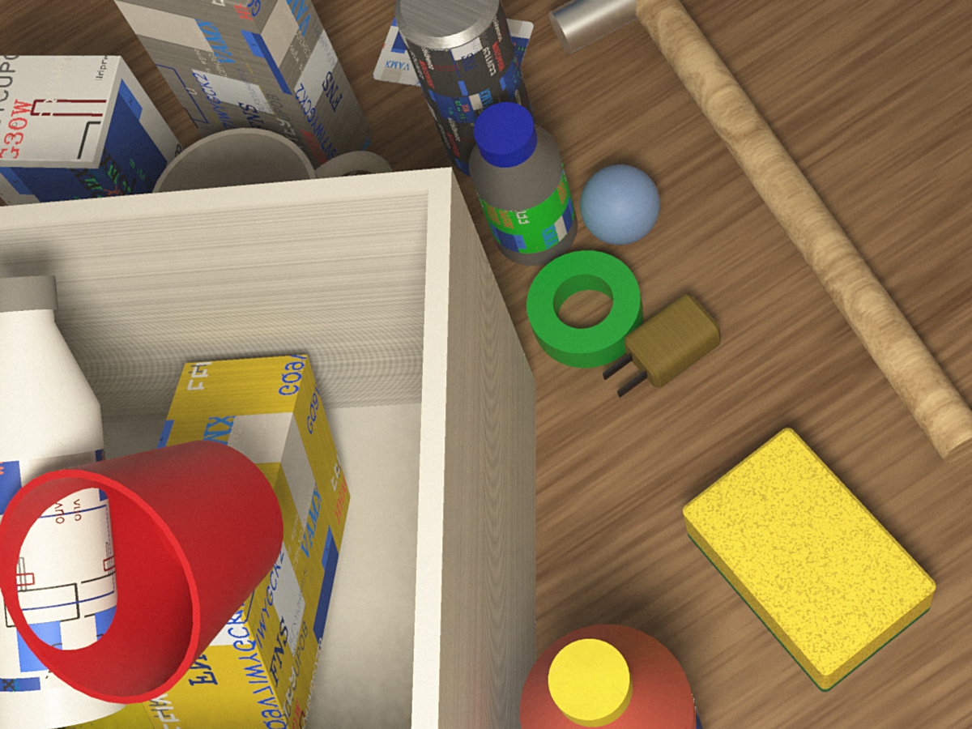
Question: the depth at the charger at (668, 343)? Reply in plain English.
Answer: In this image, the depth of the charger at (668, 343) is roughly 79.6 cm.

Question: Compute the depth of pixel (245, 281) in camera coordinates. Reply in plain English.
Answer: Measured from the camera, pixel (245, 281) is 70.3 cm away.

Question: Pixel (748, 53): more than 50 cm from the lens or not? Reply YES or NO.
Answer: YES.

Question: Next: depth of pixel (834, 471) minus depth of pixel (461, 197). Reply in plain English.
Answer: Along the optical axis, pixel (834, 471) is offset behind pixel (461, 197) by 13.0 cm.

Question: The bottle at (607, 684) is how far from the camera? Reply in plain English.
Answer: Along the camera's viewing axis, the bottle at (607, 684) is 57.3 cm out.

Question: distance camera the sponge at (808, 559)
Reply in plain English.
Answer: The sponge at (808, 559) lies at roughly 72.2 cm from the camera.

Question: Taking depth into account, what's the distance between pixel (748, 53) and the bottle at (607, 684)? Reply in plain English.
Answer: From pixel (748, 53) to the bottle at (607, 684) it is 44.0 cm.

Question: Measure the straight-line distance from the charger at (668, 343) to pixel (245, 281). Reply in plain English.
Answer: The actual distance between the charger at (668, 343) and pixel (245, 281) is close to 22.3 cm.

